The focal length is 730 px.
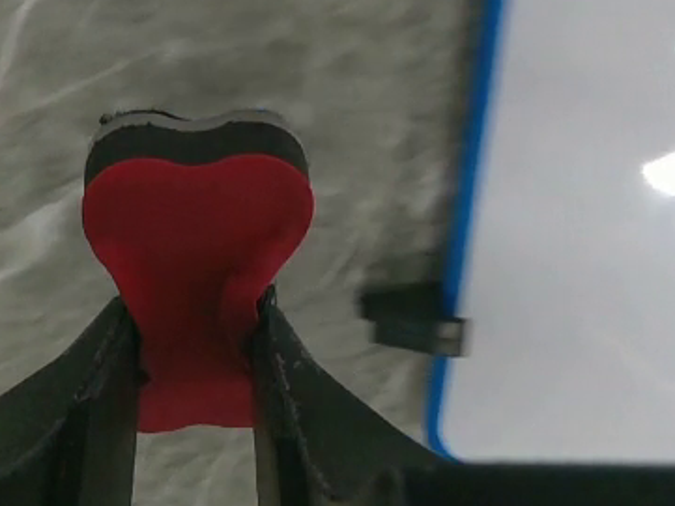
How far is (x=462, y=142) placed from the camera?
0.864 feet

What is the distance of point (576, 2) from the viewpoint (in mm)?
215

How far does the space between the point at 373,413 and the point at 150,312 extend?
5.1 cm

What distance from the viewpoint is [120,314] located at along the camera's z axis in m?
0.129

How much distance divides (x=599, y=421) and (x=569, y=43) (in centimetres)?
12.7

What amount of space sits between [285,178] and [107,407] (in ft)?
0.152

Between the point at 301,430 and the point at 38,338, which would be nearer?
the point at 301,430

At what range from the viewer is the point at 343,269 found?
26.4 centimetres

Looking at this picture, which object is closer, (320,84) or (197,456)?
(320,84)

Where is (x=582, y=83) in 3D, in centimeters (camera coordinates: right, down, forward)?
(7.0, -5.0, 22.2)

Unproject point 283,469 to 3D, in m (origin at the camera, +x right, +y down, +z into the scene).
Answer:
(-0.006, 0.023, 0.079)

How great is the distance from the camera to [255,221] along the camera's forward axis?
0.401 feet

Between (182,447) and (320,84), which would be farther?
(182,447)

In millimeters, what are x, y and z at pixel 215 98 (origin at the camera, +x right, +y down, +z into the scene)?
(-37, -48, 220)

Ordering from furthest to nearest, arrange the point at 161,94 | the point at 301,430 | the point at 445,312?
1. the point at 445,312
2. the point at 161,94
3. the point at 301,430

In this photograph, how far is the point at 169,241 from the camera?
0.396 ft

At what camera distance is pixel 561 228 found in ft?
0.786

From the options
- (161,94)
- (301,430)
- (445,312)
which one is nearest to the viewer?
(301,430)

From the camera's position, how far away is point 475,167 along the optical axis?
0.240 m

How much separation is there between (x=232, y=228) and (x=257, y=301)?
2.0cm

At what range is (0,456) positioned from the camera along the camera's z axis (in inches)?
2.73

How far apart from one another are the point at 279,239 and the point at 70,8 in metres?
0.114

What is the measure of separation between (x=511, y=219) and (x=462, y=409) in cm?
7.5
